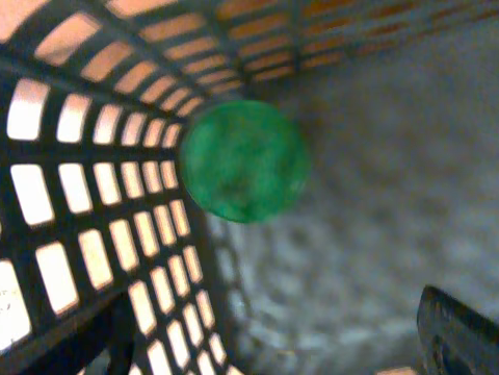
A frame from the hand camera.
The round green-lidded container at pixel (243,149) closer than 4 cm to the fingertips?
No.
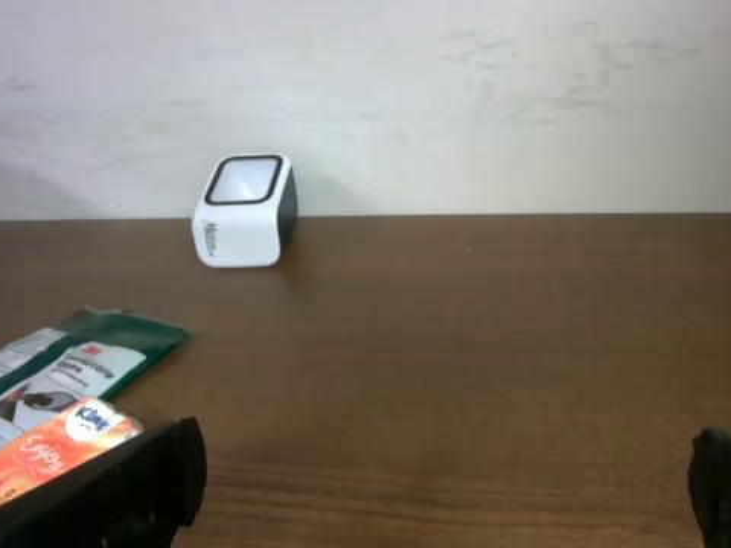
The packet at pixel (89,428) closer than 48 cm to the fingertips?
Yes.
